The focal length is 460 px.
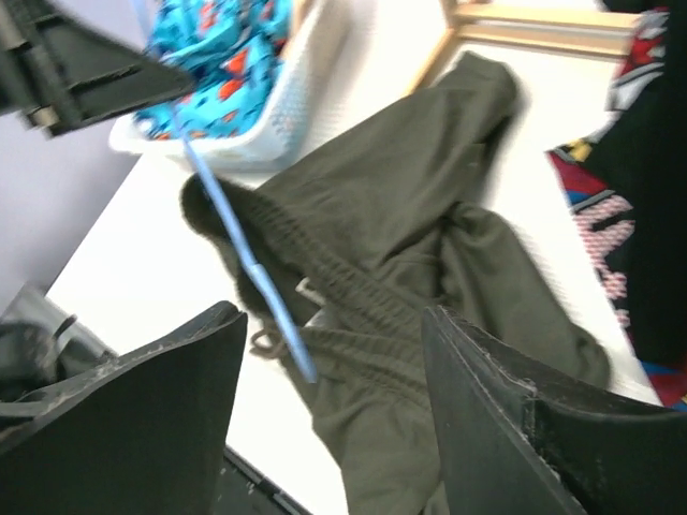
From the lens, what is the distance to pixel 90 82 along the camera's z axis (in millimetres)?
279

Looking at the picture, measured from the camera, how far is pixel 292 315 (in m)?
0.441

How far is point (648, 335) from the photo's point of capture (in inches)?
11.15

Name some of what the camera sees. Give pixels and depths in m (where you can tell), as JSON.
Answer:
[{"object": "shorts", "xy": [391, 236], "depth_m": 0.419}, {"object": "hanger wire", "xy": [248, 262]}]

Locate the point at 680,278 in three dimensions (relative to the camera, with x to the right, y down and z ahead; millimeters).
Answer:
(181, 11, 248)

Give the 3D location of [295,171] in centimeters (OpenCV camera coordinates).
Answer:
(-5.5, -9.9, 53.0)

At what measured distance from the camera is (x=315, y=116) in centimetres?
59.6

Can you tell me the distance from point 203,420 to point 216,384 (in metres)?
0.012

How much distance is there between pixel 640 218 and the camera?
221 millimetres

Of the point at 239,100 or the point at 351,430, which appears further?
the point at 239,100

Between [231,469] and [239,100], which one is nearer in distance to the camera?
[231,469]

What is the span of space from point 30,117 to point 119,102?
0.166 feet

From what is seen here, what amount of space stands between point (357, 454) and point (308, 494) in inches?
2.81

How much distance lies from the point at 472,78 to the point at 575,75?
0.328 ft

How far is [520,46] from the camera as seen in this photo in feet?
1.641

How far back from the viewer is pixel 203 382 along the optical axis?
10.9 cm

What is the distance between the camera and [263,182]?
58.2cm
